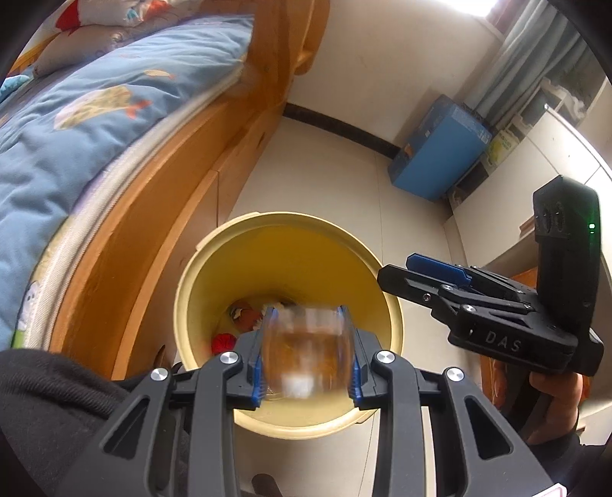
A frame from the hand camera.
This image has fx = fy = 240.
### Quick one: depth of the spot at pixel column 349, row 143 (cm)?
101.1 centimetres

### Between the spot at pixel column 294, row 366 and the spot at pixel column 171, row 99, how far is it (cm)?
31.7 centimetres

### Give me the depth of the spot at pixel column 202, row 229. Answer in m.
0.397 metres

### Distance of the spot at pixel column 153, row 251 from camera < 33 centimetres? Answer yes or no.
yes

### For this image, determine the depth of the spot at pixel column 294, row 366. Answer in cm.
9.5 centimetres

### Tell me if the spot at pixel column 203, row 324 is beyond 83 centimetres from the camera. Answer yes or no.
no

